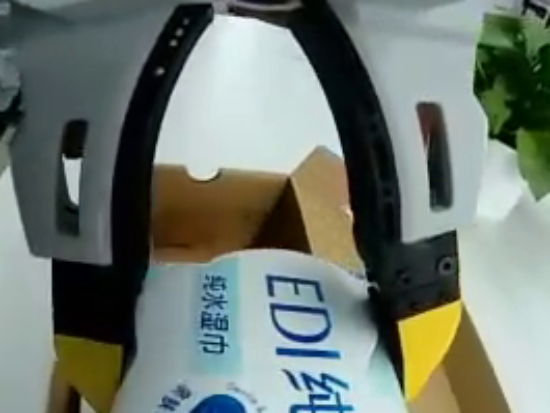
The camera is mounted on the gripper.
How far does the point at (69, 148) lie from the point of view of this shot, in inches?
3.6
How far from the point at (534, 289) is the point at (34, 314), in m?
0.569
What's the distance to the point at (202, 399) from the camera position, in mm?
87
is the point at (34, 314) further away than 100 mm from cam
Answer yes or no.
yes
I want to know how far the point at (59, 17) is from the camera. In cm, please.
7.2
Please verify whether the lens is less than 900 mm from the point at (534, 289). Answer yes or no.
yes
